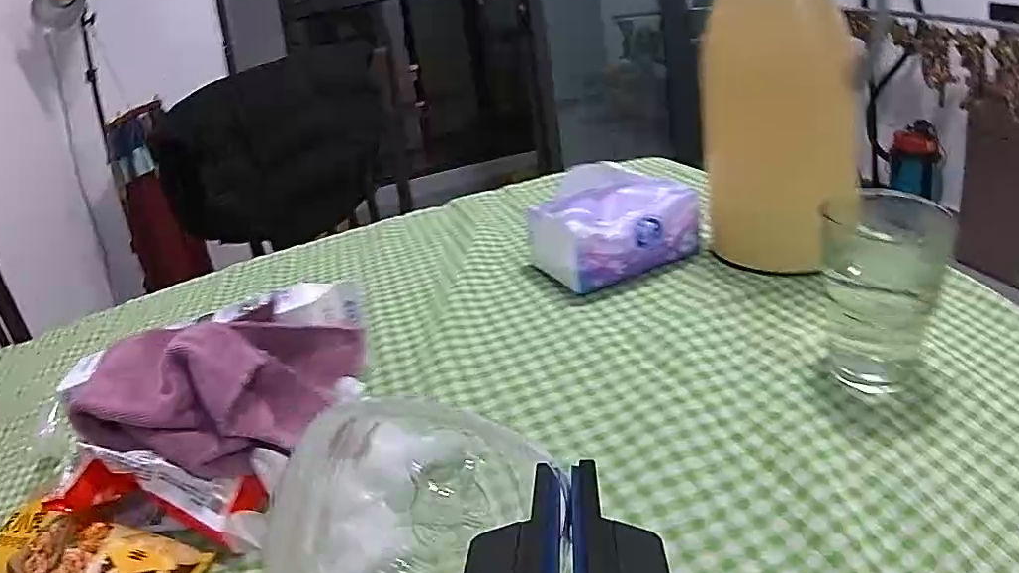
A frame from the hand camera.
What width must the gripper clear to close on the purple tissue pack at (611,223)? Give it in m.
around 0.102m

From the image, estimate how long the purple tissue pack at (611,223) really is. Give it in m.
around 0.152m

